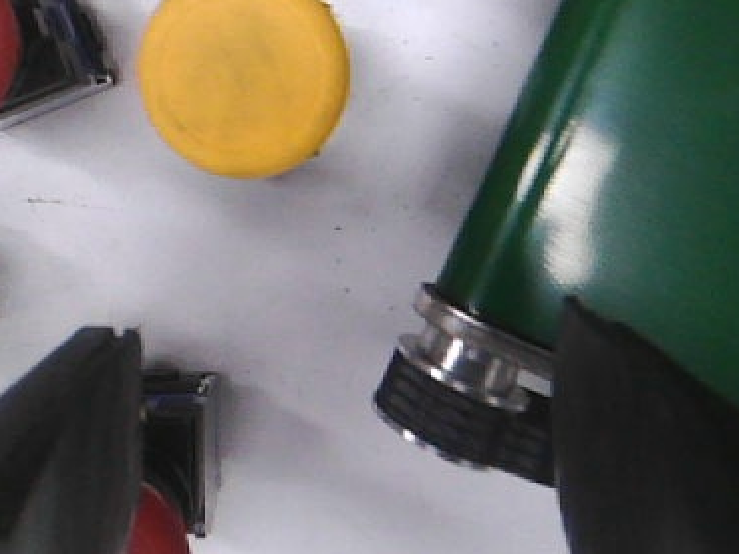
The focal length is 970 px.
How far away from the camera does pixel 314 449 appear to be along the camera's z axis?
260 millimetres

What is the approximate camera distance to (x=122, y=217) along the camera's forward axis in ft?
0.815

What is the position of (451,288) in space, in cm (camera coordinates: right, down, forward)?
(1.6, 0.2, 18.7)

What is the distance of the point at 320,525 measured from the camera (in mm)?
263

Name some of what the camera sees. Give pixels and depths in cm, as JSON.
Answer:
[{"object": "yellow button", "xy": [241, 70], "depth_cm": 16.9}]

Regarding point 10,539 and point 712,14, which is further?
point 712,14

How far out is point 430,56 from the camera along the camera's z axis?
242 mm

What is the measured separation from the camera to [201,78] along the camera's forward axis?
0.554 ft

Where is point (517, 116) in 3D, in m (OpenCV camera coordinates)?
(0.028, -0.031, 0.185)

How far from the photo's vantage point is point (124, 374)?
0.112m

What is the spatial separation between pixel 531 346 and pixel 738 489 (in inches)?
3.90

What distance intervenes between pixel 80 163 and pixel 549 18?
125 millimetres

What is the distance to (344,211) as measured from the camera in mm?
249

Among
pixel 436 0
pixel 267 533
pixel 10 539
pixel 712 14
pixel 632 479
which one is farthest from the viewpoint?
pixel 267 533

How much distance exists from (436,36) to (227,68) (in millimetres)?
87

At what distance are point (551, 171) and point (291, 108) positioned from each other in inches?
1.94

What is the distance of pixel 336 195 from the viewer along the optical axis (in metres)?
0.249

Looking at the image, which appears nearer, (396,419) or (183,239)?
(396,419)
